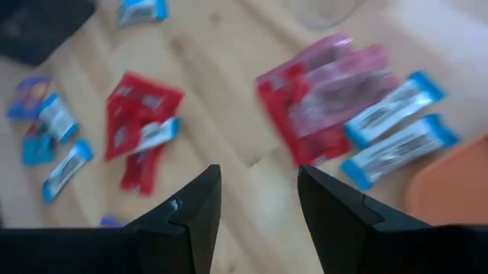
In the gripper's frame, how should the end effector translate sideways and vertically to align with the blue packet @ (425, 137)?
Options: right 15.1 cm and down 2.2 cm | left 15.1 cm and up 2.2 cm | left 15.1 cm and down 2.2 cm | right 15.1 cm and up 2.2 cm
right 15.1 cm and down 2.2 cm
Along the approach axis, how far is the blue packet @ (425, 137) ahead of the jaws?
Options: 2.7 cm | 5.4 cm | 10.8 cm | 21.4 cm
10.8 cm
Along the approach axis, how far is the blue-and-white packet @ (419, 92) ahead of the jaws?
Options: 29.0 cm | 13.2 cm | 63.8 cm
13.2 cm
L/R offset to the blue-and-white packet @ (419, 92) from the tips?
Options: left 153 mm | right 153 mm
right 153 mm
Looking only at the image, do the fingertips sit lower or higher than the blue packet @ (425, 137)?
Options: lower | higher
lower
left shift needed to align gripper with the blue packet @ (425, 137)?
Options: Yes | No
No
